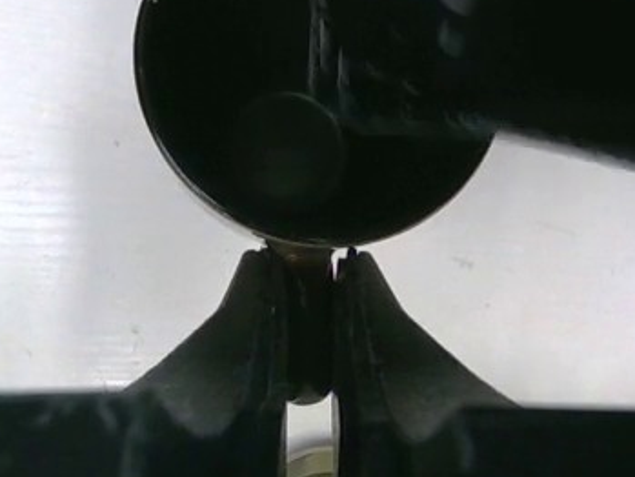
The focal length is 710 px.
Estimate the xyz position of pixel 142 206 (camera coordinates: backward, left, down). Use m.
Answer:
(-0.295, 0.073, -0.014)

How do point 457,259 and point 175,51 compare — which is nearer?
point 175,51

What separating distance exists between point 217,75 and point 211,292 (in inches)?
6.51

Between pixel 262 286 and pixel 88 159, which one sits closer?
pixel 262 286

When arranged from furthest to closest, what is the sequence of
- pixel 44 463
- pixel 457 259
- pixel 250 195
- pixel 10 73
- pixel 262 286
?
pixel 457 259 → pixel 10 73 → pixel 250 195 → pixel 262 286 → pixel 44 463

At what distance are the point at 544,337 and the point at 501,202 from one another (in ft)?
0.236

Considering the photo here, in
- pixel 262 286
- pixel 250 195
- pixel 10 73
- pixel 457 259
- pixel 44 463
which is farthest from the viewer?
pixel 457 259

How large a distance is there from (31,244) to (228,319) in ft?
0.683

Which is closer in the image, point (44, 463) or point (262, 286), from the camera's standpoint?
point (44, 463)

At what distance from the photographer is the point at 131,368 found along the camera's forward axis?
0.995 feet

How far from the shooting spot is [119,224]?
0.964 ft

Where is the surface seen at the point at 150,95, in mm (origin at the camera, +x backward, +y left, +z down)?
(-122, 29, -25)

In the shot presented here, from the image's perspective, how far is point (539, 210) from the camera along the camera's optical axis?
1.130 ft

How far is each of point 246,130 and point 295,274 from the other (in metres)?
0.051

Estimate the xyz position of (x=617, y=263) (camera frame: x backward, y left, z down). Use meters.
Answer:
(-0.360, -0.152, 0.012)

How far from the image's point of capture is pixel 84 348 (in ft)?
0.975

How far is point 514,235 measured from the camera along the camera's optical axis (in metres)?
0.343

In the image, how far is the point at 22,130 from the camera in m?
0.279

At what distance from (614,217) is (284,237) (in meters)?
0.275

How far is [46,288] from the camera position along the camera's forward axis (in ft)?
0.951

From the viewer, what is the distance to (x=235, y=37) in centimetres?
15.2

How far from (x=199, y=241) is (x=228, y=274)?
1.9cm

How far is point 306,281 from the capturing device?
5.23 inches
